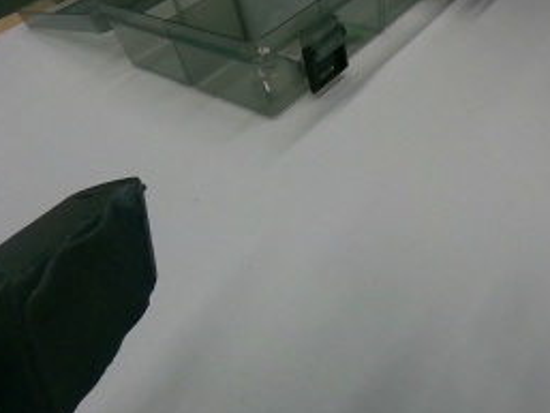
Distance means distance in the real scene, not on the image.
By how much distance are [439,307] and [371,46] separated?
17.5 cm

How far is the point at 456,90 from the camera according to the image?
0.22 metres

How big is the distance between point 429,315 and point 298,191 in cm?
7.8

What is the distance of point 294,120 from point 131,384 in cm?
13.7

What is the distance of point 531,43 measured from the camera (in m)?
0.23

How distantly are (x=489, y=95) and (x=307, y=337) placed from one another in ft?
0.48

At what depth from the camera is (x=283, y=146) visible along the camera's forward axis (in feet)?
0.72

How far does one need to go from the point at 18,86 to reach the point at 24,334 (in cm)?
30.3

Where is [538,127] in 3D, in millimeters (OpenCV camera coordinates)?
(114, -35, 188)

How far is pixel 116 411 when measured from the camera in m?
0.15

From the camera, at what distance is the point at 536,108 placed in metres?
0.20

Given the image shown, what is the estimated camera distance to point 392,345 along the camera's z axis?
0.453 feet

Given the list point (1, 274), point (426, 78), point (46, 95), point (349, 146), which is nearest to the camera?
point (1, 274)

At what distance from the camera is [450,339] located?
0.14 meters

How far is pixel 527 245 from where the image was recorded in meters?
0.15

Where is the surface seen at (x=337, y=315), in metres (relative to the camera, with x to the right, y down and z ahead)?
(0.021, 0.036, 0.150)

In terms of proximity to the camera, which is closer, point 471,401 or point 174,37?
point 471,401

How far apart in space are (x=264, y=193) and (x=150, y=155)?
0.230 feet

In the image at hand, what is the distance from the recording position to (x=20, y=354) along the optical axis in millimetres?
67

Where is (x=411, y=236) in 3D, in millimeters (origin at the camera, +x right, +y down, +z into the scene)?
(50, 11, 165)

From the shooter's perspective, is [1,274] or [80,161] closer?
[1,274]

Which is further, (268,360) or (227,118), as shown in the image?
(227,118)

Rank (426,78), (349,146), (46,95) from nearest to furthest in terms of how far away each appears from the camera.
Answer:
(349,146)
(426,78)
(46,95)
